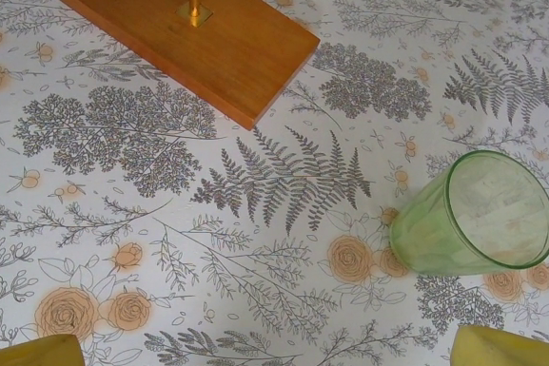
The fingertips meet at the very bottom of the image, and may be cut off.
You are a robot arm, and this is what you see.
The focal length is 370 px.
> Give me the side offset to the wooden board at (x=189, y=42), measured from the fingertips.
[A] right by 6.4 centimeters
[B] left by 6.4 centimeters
[B] left by 6.4 centimeters
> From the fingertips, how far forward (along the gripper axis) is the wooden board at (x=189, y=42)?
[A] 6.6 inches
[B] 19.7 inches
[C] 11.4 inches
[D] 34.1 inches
[C] 11.4 inches
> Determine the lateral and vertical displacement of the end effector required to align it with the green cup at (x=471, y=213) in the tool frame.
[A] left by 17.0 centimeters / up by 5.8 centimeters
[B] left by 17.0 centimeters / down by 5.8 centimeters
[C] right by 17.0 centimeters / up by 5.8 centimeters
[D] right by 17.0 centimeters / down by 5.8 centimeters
[D] right by 17.0 centimeters / down by 5.8 centimeters
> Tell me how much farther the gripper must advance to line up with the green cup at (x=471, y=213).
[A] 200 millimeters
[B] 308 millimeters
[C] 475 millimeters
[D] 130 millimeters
[A] 200 millimeters
